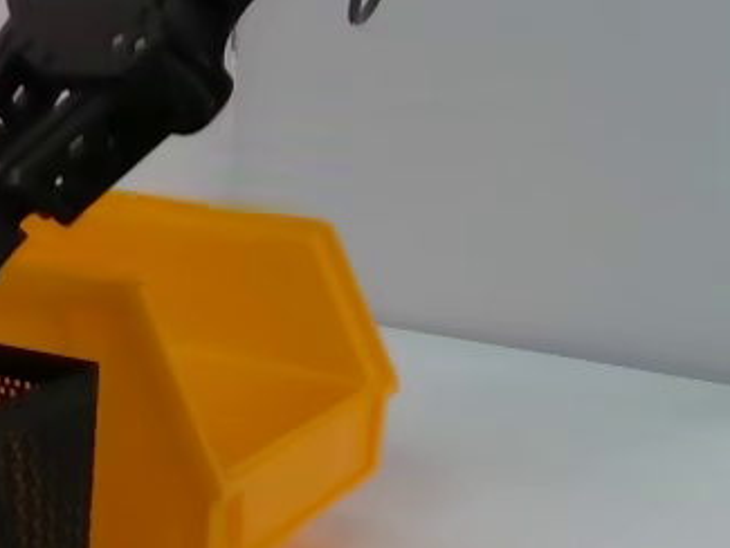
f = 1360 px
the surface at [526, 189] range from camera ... 0.837 m
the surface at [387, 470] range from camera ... 0.617 m
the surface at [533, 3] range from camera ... 0.817 m
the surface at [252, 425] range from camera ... 0.542 m
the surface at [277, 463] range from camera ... 0.452 m
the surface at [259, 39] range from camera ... 0.888 m
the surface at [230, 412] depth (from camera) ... 0.547 m
